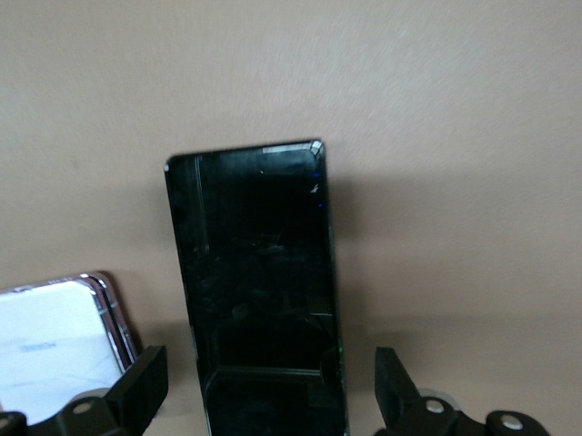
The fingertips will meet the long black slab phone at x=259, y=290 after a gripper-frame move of 0 cm to the left, 3 cm up and 1 cm back.
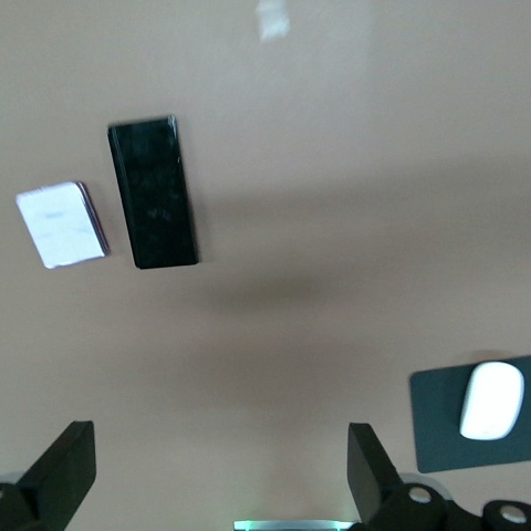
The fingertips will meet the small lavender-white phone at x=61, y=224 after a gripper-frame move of 19 cm to the left, 9 cm up and 31 cm forward.
